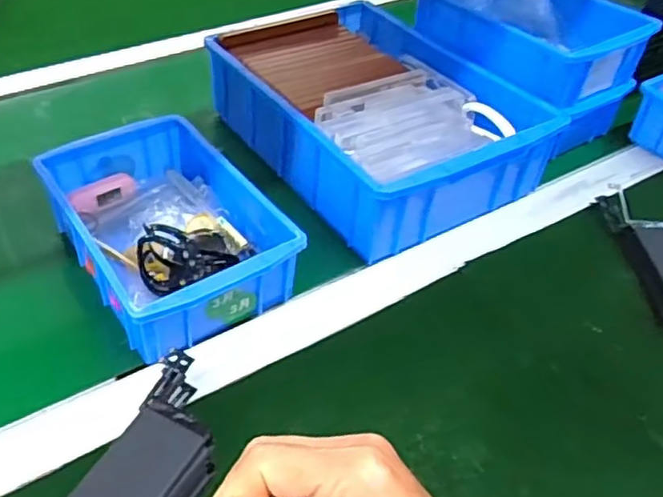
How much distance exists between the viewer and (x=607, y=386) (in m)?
0.461

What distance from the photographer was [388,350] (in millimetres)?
464

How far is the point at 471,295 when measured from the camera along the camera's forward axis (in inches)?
19.85

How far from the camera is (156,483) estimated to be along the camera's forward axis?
340 mm

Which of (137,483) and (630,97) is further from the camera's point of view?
(630,97)

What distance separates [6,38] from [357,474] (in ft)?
2.476

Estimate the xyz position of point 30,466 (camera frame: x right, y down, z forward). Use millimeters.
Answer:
(-180, 130, 376)

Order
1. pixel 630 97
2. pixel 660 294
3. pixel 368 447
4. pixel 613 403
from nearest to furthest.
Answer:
pixel 368 447 < pixel 613 403 < pixel 660 294 < pixel 630 97

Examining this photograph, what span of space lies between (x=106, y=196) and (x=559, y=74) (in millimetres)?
401

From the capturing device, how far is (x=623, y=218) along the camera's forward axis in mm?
566

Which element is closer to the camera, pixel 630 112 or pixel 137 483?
pixel 137 483

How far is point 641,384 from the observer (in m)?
0.459

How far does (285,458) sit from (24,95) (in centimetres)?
59.3

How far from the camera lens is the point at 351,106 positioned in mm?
541

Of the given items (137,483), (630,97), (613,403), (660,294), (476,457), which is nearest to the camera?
(137,483)

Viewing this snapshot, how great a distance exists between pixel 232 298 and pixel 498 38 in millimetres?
345

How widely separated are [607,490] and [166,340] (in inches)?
10.95

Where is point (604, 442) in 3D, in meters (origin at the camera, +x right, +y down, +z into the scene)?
(0.167, 0.119, 0.422)

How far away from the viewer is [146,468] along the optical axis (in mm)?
345

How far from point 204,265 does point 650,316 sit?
0.333 metres

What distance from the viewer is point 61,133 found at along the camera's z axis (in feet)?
2.048

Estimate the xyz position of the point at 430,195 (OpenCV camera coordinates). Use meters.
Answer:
(0.076, -0.042, 0.509)

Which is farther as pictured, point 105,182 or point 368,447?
point 105,182
